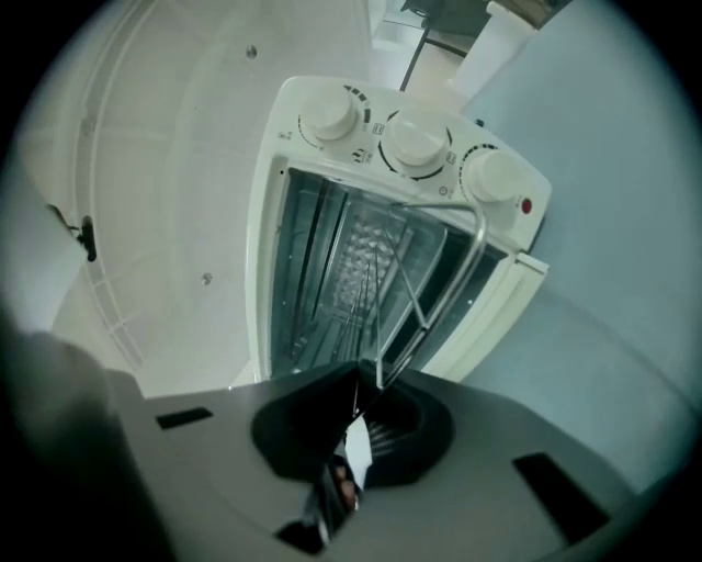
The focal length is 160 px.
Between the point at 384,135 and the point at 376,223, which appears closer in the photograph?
the point at 384,135

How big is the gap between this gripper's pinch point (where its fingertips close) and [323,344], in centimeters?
27.8

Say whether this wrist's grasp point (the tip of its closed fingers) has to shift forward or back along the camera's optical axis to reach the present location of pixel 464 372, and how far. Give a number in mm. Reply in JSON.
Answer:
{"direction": "forward", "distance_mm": 36}

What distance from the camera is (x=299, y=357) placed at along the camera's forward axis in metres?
0.303

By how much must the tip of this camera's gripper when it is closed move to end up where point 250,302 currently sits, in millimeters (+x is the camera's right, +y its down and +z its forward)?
(-115, -25, 62)

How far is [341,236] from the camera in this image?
37.0 cm

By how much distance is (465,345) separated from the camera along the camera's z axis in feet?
0.489

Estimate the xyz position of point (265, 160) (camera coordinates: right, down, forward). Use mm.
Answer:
(-75, -96, 108)

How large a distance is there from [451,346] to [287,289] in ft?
0.694

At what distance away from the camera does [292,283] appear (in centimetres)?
21.0

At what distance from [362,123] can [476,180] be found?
0.293ft

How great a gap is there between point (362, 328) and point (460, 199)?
0.392 m

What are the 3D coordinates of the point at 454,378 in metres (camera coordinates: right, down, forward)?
(0.106, 0.110, 0.150)

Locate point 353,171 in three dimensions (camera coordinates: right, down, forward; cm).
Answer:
(-0.3, -7.8, 10.9)

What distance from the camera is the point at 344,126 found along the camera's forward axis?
0.089 metres

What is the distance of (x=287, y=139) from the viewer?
3.93 inches

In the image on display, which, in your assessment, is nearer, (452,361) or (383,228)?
(452,361)

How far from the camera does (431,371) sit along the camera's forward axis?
0.182 m

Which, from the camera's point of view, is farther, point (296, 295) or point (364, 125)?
point (296, 295)

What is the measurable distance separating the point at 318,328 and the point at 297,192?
0.328 metres

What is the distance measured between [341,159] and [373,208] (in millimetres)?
248

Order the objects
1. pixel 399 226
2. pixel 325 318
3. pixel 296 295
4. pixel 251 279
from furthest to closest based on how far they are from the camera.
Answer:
pixel 325 318, pixel 399 226, pixel 296 295, pixel 251 279

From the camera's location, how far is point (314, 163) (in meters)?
0.109

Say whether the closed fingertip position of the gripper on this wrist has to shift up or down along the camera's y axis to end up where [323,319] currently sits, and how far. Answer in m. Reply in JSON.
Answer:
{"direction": "down", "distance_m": 0.060}

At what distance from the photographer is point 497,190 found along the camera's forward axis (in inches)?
3.61

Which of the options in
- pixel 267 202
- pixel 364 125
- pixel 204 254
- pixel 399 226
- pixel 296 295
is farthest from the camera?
pixel 204 254

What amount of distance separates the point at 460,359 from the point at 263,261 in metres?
0.225
